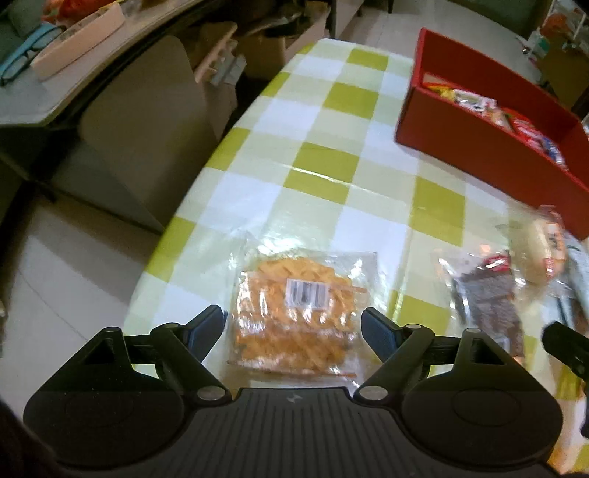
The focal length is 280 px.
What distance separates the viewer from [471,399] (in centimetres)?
5.0

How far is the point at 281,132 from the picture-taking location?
0.251 meters

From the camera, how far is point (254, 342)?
0.523 feet

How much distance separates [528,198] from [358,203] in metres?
0.191

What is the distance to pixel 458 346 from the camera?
7.9 cm

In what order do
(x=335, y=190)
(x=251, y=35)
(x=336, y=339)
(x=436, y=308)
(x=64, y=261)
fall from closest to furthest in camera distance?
(x=336, y=339), (x=436, y=308), (x=335, y=190), (x=251, y=35), (x=64, y=261)

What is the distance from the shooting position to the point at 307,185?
22.8 centimetres

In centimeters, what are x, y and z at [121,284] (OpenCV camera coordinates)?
(-35.1, 7.1, 48.0)

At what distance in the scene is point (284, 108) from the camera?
264mm

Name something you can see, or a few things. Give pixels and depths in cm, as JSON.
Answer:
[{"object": "beige chair", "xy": [147, 121], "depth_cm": 17.3}]

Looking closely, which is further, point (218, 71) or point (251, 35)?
point (251, 35)

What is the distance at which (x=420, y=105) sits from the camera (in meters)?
0.191

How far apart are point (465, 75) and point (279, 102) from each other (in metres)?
0.262

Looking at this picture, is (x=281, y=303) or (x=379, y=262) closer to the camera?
(x=281, y=303)

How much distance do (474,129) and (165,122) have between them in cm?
26.0

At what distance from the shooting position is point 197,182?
0.234 m

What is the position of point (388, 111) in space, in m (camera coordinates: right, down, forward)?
(0.102, -0.150, 0.260)

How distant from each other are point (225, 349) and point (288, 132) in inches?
7.92
